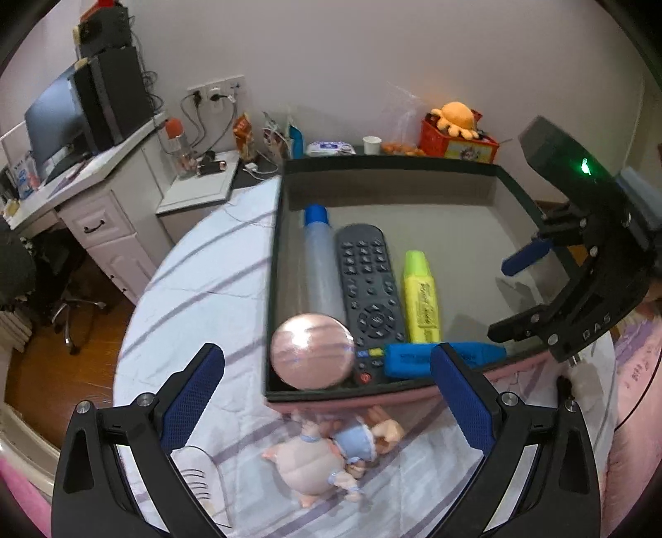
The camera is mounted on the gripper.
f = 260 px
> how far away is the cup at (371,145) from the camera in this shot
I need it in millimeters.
Somewhere near 921 millimeters.
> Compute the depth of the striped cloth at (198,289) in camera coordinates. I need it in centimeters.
About 21.7 centimeters from the camera.
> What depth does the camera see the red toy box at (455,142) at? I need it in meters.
It's roughly 0.838 meters from the lens.
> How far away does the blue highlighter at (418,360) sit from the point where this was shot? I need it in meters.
That's 0.143 meters.
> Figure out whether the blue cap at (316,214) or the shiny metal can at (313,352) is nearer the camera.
The shiny metal can is closer to the camera.
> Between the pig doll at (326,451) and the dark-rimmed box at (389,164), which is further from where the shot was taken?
The dark-rimmed box.
